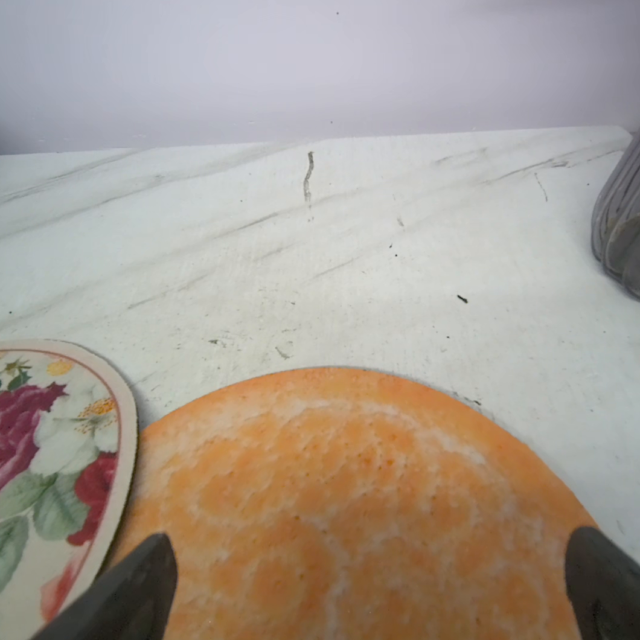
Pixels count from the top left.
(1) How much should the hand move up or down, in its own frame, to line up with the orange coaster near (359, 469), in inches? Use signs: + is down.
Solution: 1.3
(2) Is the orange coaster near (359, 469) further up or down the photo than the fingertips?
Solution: up
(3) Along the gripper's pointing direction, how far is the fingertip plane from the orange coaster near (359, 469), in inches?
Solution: 2.3
